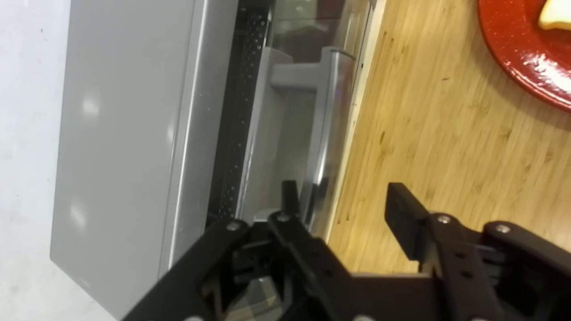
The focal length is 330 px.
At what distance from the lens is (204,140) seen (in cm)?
23.2

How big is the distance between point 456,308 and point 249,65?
357mm

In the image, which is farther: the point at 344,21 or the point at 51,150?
the point at 51,150

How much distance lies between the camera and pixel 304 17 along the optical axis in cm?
39.0

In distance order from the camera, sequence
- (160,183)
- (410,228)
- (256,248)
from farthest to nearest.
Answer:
(160,183), (410,228), (256,248)

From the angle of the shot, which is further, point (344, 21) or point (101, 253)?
point (344, 21)

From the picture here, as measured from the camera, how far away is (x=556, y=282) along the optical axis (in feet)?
0.315

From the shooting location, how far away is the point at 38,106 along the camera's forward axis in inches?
14.97

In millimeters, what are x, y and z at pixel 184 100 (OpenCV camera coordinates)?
(-68, -42, 224)

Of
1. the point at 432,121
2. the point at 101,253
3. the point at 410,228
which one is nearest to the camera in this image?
the point at 410,228

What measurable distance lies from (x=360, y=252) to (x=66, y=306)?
1.361ft

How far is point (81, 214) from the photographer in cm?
31.3

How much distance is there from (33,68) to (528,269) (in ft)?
1.537

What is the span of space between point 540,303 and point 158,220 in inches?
8.79

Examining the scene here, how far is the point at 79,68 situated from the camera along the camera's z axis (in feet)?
1.018

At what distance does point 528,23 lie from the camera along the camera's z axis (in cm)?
31.2

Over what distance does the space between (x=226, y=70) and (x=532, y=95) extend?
0.286m

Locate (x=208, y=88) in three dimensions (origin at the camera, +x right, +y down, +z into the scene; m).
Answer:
(-0.052, -0.050, 0.225)

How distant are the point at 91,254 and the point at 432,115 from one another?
0.379 m

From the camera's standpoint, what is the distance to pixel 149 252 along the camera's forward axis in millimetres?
250

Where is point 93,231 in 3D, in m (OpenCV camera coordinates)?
(-0.176, 0.064, 0.301)

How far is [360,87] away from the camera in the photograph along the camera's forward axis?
34.4cm

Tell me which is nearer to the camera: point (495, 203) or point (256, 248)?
point (256, 248)
